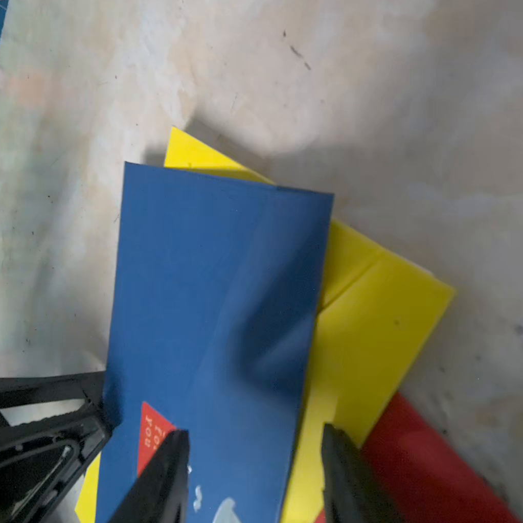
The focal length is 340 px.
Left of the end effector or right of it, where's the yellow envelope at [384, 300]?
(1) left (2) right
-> 2
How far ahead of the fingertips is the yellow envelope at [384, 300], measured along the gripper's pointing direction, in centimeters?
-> 0.5 centimeters
